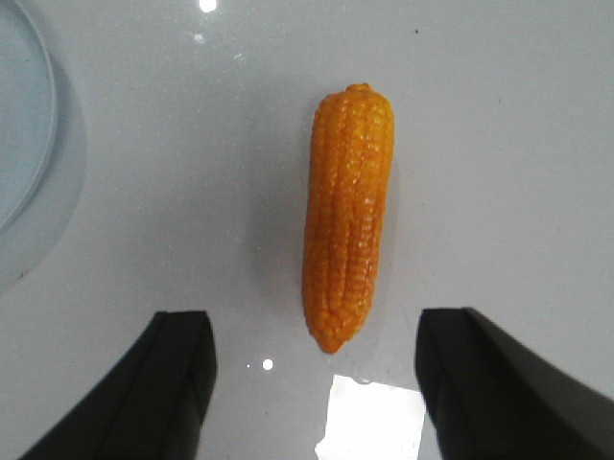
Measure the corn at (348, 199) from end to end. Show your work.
Actual span ≈ 13.7 cm
Endpoints: (338, 348), (356, 85)
Span in the image = √((356 - 338)² + (348 - 85)²) = 264 px
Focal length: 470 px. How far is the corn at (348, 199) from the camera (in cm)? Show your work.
Distance = focal length · actual span / span in the image = 470 · 13.7 / 264 = 24.4 cm
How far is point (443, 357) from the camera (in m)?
0.10
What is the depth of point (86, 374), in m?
0.27
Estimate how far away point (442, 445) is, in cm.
9.6
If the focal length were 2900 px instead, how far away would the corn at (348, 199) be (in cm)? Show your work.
Distance = focal length · actual span / span in the image = 2900 · 13.7 / 264 = 150.5 cm
